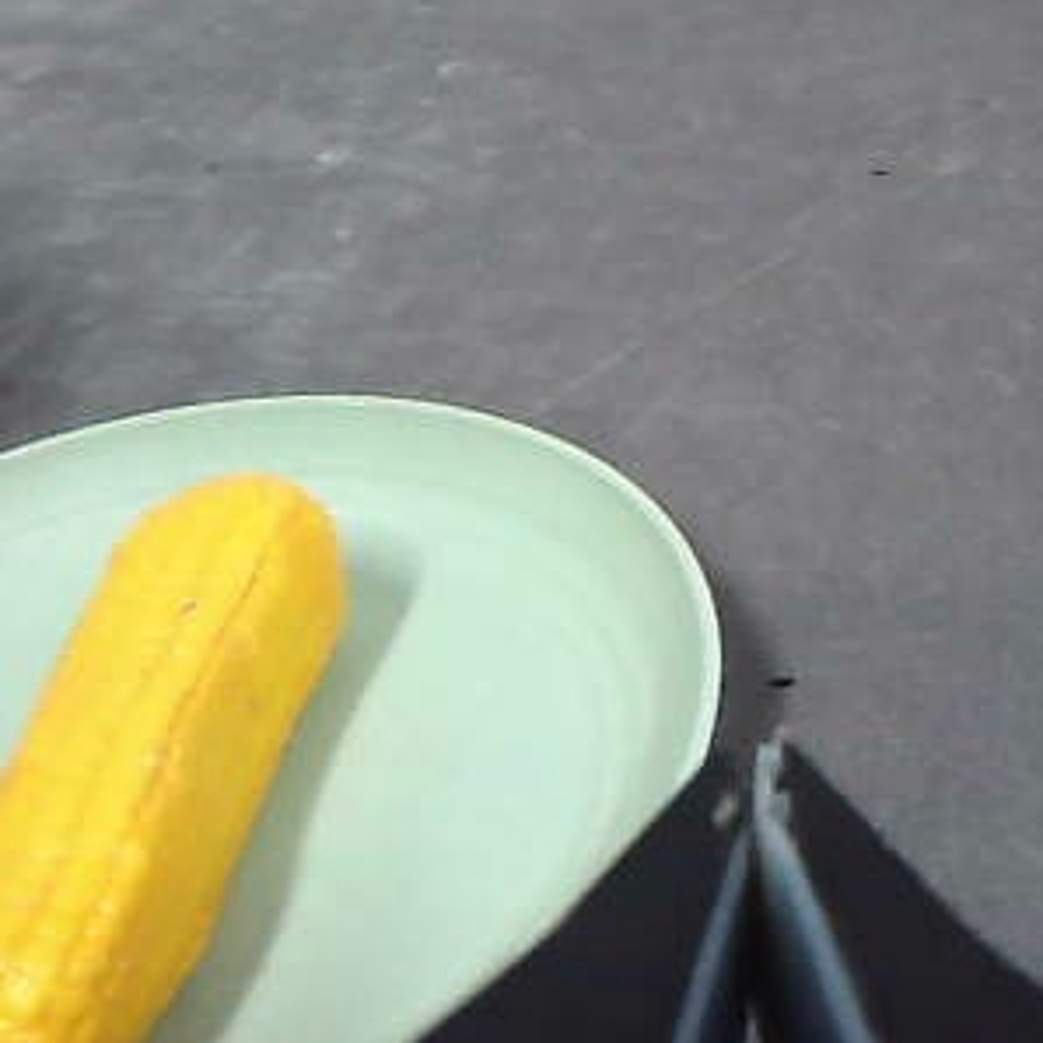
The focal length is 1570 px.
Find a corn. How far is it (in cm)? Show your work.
Pixel: (78, 908)
Edges: (19, 746), (243, 846)
Size in pixels = sqrt((243 - 19)**2 + (846 - 746)**2) = 245 px
True size ~ 3.9 cm
Distance = focal length * true size / size in pixels = 1570 * 3.9 / 245 = 25.0 cm
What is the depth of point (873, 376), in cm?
40.7
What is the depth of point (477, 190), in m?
0.511
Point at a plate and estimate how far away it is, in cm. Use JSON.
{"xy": [512, 705], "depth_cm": 30.6}
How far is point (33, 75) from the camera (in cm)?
61.6
